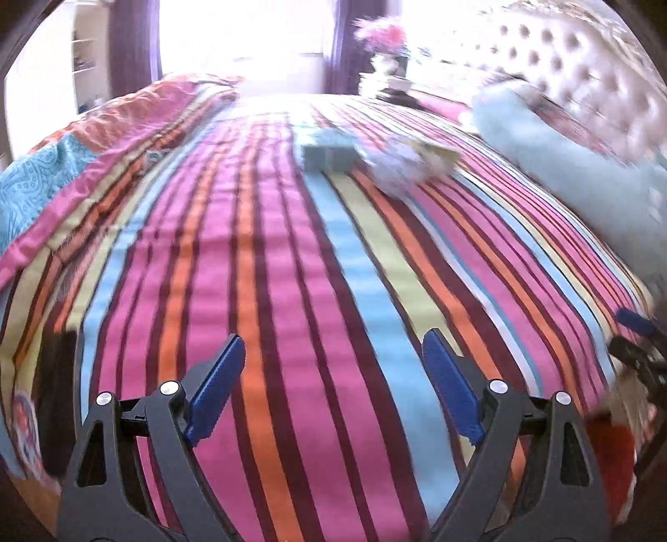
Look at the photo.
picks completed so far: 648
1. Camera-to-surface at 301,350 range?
17.5 cm
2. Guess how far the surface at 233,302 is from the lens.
19.9 cm
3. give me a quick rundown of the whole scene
A gripper with blue finger pads is open over a bed with a brightly striped cover. A few small items, including a light blue box and a crumpled clear-looking wad, sit together further back on the bed. Behind them are a tufted headboard, pink flowers in a vase and a bright window with dark curtains.
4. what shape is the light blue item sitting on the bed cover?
boxy, roughly rectangular
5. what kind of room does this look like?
a bedroom
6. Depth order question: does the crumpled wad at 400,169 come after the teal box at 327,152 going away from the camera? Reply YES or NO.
NO
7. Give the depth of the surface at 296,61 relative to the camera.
190.4 cm
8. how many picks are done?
648 picks
